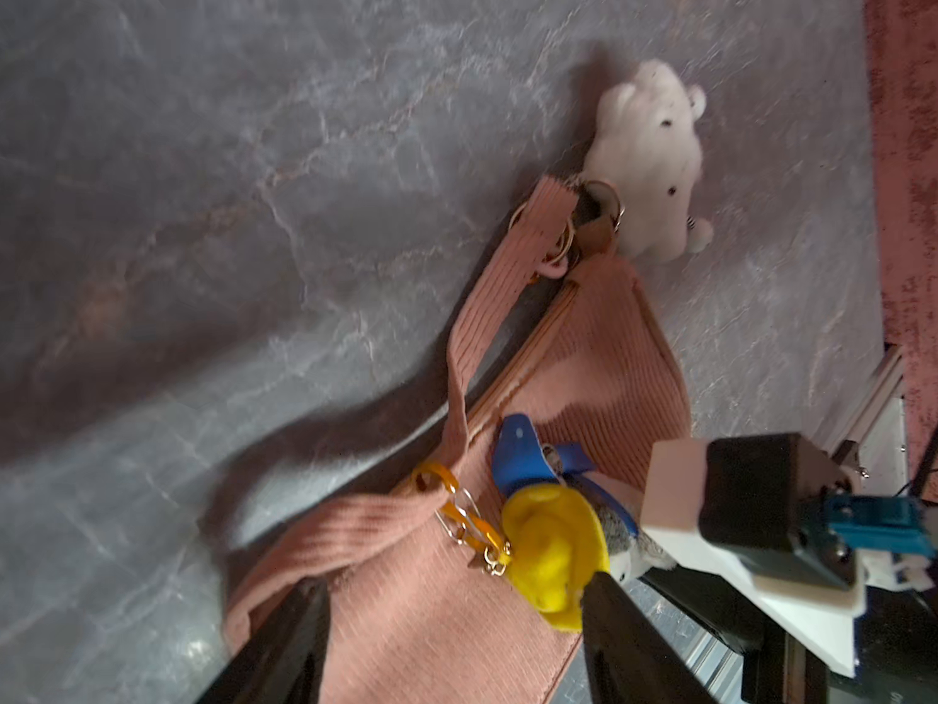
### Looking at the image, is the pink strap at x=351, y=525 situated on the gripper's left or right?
left

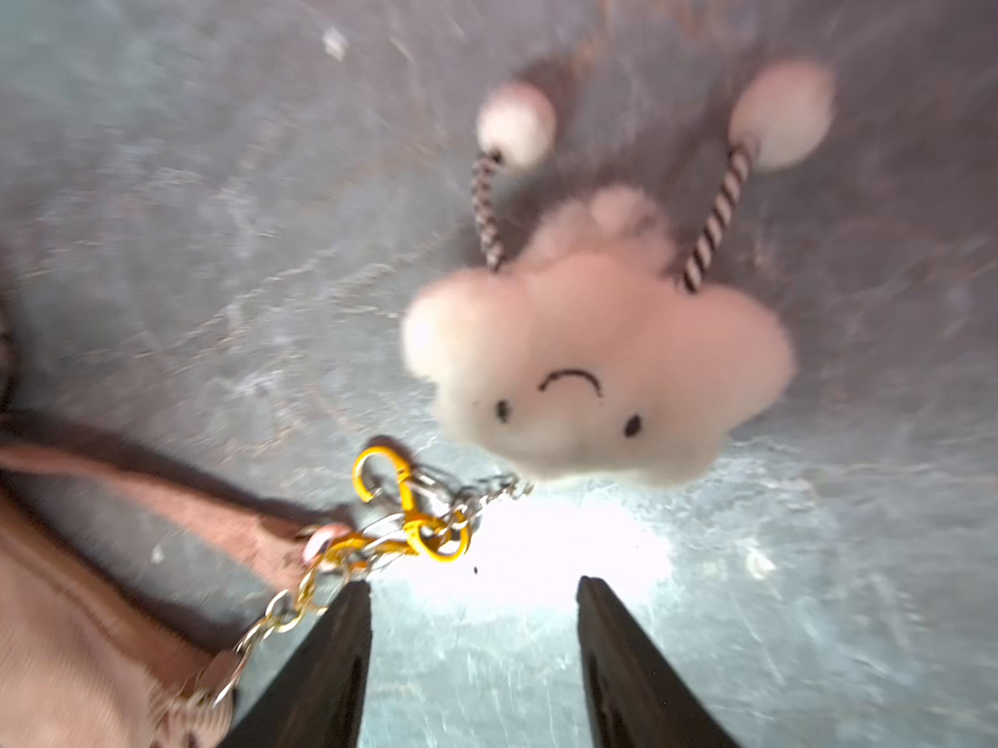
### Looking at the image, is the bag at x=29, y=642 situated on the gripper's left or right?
left

